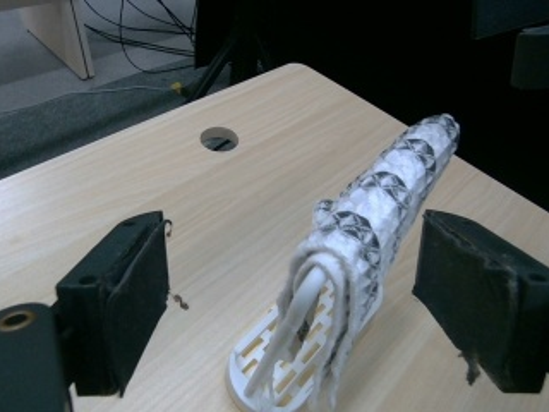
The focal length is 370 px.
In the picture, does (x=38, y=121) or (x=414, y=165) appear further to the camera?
(x=38, y=121)

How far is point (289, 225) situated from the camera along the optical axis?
40.1cm

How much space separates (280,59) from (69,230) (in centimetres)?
128.7

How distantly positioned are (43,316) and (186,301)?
276mm

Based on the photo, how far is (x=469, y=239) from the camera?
0.080 m

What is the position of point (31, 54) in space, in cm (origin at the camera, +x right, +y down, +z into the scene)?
(-108.2, -67.8, 160.5)

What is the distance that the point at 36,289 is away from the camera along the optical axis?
309 mm

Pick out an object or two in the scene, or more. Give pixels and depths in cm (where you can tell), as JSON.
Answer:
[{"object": "rack", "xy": [278, 368]}, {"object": "draped cloth", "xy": [381, 225], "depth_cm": 15.9}]

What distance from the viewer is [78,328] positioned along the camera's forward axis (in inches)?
2.48

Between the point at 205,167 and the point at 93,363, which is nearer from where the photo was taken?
the point at 93,363

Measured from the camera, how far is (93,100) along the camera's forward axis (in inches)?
57.41

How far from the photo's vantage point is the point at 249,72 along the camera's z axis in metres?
1.496

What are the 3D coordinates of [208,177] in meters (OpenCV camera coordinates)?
(-0.076, -0.033, 0.427)

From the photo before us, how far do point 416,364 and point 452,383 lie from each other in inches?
1.26

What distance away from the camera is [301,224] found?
0.405 metres

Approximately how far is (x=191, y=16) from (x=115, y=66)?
1.936ft

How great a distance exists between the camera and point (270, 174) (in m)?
0.447
